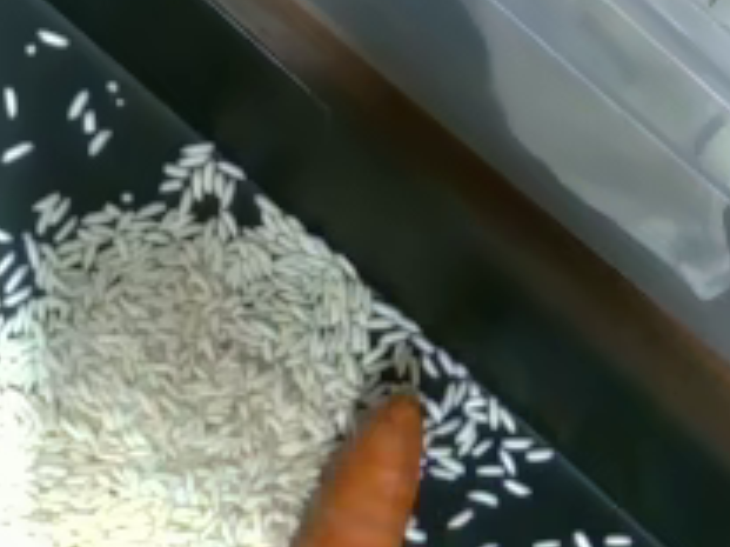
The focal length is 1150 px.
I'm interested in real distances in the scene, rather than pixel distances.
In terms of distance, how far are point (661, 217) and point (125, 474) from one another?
0.119 meters

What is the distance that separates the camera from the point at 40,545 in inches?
9.04

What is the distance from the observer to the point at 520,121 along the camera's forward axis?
0.248 meters

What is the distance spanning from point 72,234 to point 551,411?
11.1 centimetres

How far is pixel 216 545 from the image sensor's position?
238 mm

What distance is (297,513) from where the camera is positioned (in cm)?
24.3

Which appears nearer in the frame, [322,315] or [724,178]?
[724,178]

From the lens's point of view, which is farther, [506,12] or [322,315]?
[322,315]

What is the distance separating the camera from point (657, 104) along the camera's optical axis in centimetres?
20.0

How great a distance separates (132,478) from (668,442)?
0.367 ft

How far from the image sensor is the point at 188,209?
0.248 metres

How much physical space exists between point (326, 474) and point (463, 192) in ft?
0.232

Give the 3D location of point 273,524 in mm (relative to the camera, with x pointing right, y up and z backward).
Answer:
(-20, -53, -241)

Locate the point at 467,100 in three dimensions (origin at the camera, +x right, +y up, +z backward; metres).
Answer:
(0.020, 0.035, -0.255)

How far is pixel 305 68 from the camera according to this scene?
10.32 inches

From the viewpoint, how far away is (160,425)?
0.239m

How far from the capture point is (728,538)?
261 millimetres

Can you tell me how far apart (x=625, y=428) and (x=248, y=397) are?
0.262ft

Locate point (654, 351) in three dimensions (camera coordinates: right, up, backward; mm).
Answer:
(63, -19, -279)
